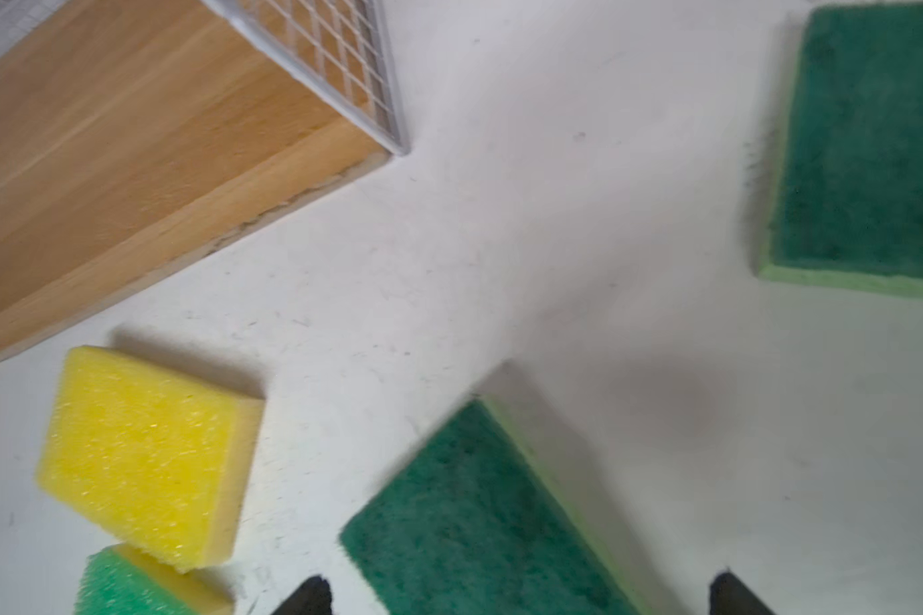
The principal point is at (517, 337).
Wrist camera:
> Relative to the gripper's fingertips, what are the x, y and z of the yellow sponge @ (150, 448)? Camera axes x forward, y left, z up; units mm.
[103, 162, 6]
